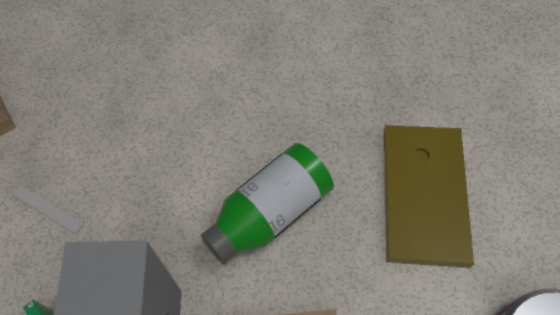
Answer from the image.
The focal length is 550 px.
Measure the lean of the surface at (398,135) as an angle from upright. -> 90°
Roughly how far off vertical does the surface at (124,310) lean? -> 90°
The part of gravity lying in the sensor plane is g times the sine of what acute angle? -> 27°
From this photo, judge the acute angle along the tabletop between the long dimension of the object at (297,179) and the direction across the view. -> 42°
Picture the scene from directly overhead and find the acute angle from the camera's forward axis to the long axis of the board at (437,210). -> 5°
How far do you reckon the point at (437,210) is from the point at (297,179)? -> 0.122 m
